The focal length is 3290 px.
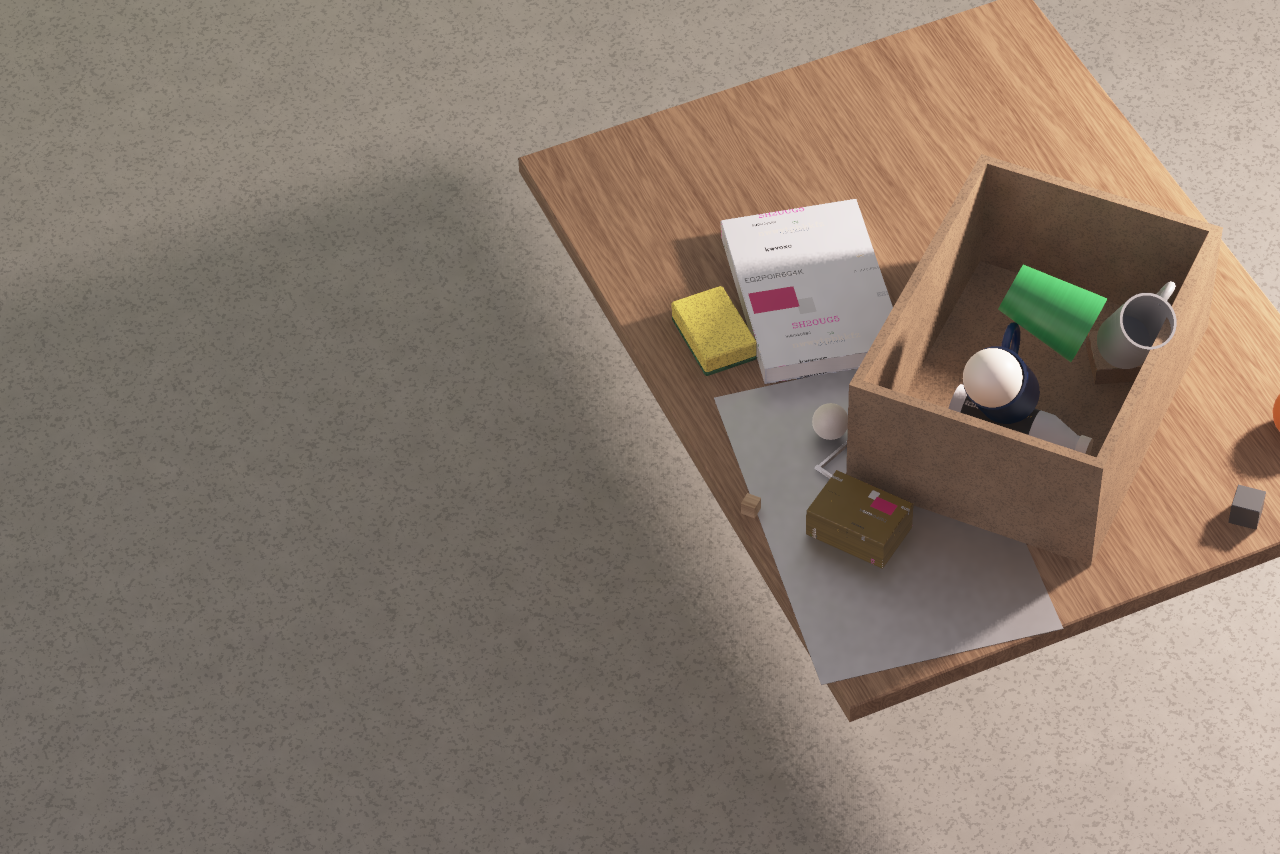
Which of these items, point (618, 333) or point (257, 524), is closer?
point (618, 333)

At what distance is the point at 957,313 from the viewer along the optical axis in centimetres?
395.9

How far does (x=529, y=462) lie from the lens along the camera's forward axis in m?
4.626

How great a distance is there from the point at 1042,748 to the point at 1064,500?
725 millimetres

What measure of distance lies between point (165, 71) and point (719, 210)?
140.6cm

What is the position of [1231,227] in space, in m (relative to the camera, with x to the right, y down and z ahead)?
(0.879, -0.297, 4.887)

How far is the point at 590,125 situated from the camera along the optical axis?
16.624 feet

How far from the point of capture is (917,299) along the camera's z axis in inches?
148.93

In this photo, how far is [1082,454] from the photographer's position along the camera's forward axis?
11.780 feet

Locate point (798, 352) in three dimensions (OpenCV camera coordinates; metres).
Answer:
(0.188, -0.088, 3.892)

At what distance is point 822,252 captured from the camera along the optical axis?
3997 mm

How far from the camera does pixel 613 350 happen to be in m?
4.761

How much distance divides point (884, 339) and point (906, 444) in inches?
4.78

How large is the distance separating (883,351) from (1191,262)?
41.2 centimetres

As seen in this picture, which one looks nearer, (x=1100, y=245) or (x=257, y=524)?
(x=1100, y=245)

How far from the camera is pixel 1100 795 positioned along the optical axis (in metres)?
4.233

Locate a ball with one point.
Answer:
[830, 421]

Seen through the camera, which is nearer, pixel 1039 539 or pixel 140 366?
pixel 1039 539

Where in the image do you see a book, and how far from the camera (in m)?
(807, 288), 3.959 m
